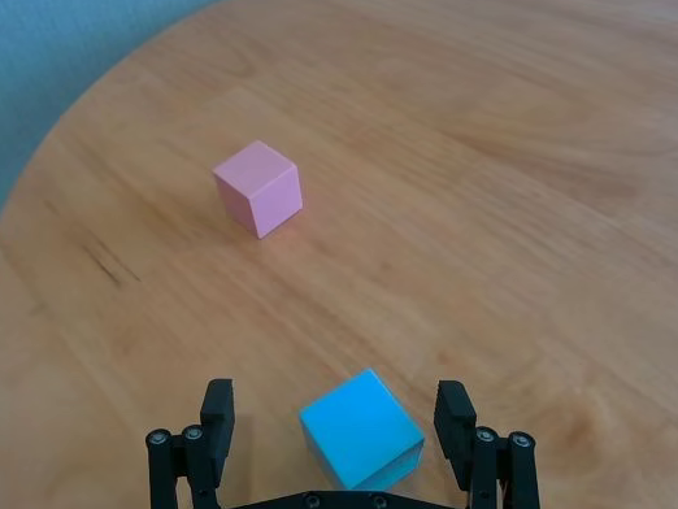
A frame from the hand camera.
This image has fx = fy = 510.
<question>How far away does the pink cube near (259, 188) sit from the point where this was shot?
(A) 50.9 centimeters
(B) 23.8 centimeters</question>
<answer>(B)</answer>
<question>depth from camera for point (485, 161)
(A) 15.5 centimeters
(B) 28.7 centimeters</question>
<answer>(B)</answer>
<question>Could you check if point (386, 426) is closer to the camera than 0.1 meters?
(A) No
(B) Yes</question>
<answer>(A)</answer>
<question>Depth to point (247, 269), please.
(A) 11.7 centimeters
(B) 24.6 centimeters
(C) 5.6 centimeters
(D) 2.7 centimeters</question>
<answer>(B)</answer>
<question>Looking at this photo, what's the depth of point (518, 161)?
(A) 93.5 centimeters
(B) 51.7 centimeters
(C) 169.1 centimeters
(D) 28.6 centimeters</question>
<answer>(D)</answer>
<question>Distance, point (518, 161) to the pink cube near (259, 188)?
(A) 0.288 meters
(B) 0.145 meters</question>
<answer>(B)</answer>
